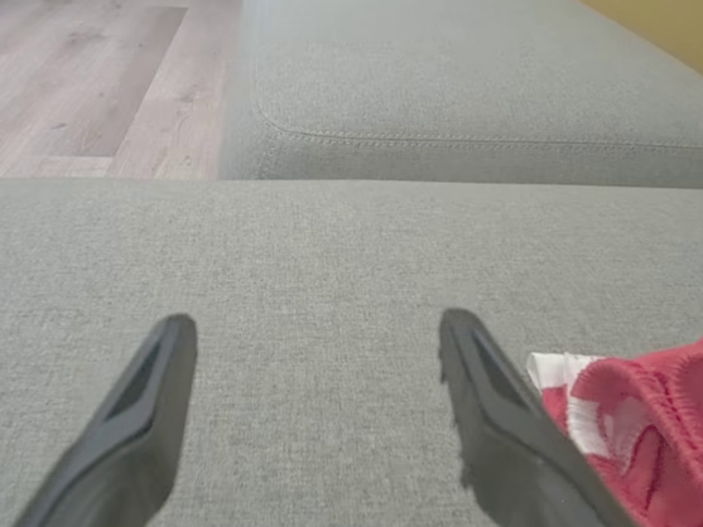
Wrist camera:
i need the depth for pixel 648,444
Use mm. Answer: 187 millimetres
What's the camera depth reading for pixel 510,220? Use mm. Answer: 367 millimetres
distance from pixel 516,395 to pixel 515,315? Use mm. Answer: 199 millimetres
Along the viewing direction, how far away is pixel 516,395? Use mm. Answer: 86 millimetres
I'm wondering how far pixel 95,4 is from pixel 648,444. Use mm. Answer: 2420 millimetres
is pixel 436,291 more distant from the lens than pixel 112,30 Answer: no
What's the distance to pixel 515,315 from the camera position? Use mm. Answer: 279 millimetres
